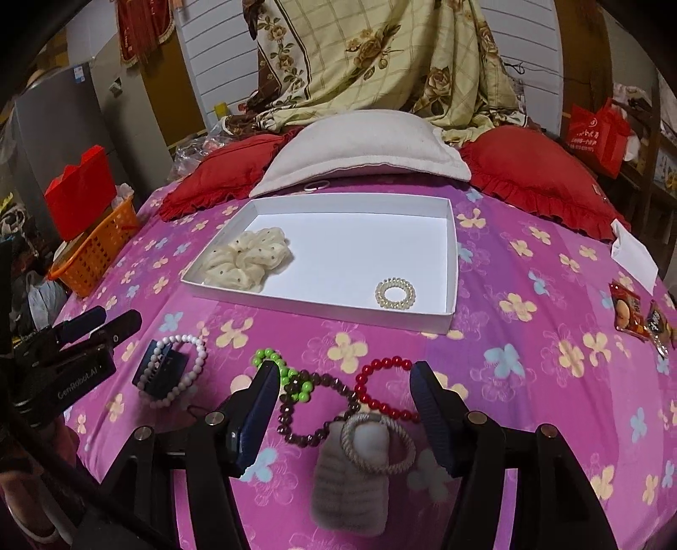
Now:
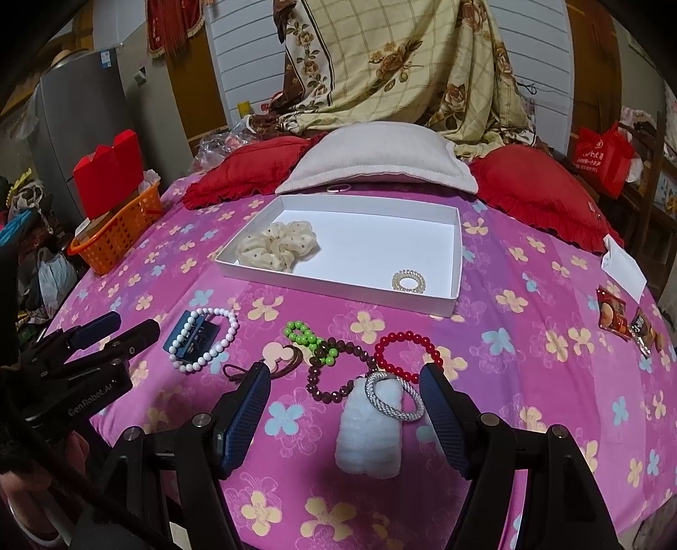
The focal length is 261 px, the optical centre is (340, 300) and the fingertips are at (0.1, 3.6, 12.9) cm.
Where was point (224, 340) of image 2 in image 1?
[192, 372]
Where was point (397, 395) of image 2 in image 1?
[382, 442]
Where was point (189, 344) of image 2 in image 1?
[157, 378]
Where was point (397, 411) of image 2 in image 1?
[383, 464]
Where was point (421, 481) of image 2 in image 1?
[411, 537]
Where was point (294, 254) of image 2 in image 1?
[264, 267]
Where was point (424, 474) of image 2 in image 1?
[415, 529]
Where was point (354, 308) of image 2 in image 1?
[332, 329]
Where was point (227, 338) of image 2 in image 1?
[195, 369]
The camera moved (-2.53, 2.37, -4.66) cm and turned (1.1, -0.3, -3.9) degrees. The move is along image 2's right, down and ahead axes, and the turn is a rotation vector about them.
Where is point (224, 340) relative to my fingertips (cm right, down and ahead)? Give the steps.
Same point in image 1: (192, 372)
Lens distortion: too large to triangulate
Depth by eye ≈ 28.4 cm
Right of the camera ≈ -13.7 cm
Down from the camera ≈ 4.7 cm
From the fingertips = (right, down, depth) - fingertips = (-13.7, 4.7, 28.4) - (0.1, 3.6, 12.9) = (-13.8, 1.1, 15.5) cm
Between the fingers? no
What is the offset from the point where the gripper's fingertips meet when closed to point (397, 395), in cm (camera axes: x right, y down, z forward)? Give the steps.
Same point in image 1: (382, 442)
Lens distortion: too large to triangulate
Depth by eye ≈ 19.7 cm
Right of the camera ≈ 4.5 cm
Down from the camera ≈ 7.7 cm
From the fingertips = (right, down, depth) - fingertips = (4.5, 7.7, 19.7) - (0.1, 3.6, 12.9) = (4.4, 4.1, 6.8) cm
Between the fingers? no
